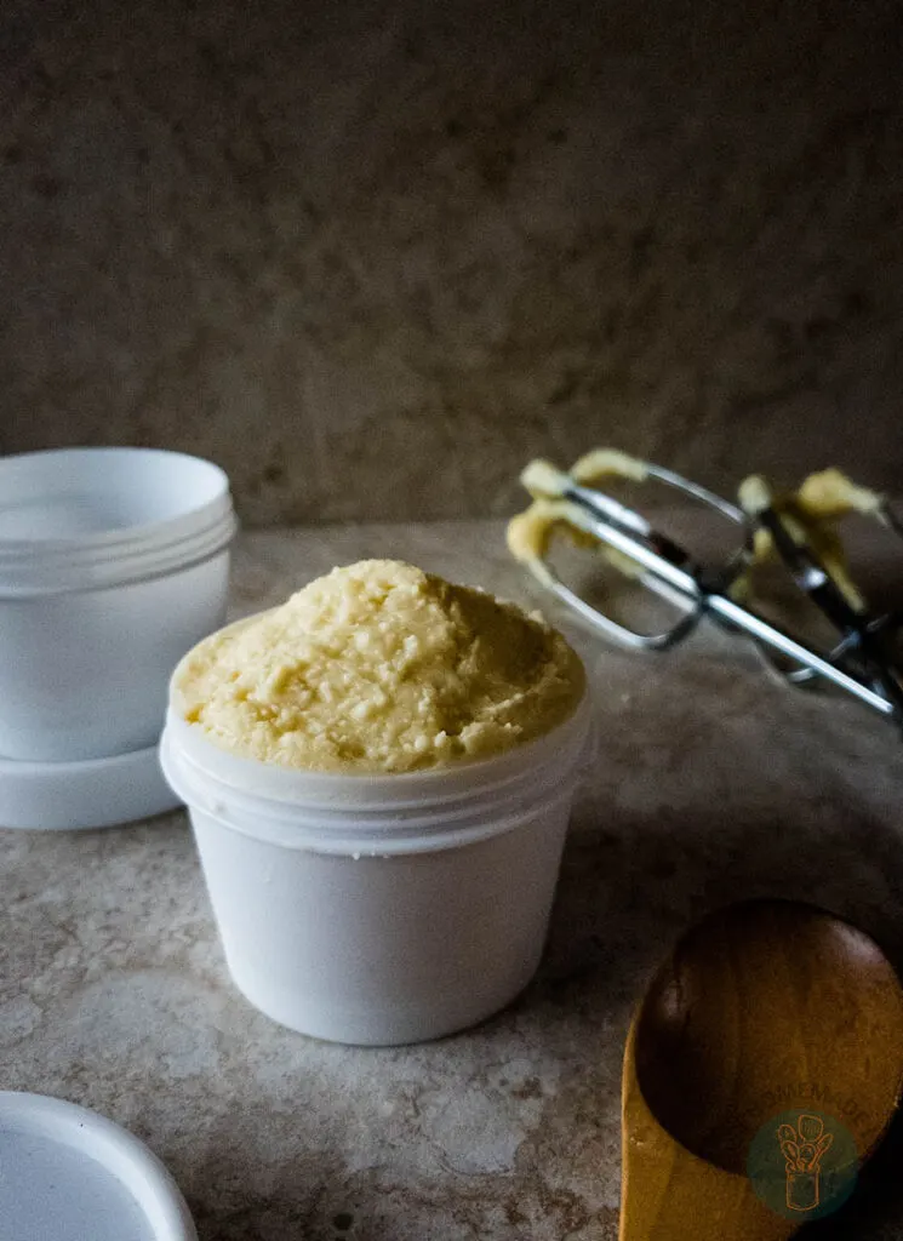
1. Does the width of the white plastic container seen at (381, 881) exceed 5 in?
no
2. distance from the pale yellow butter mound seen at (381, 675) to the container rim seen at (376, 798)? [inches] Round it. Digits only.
1
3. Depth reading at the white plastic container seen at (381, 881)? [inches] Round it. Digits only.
13
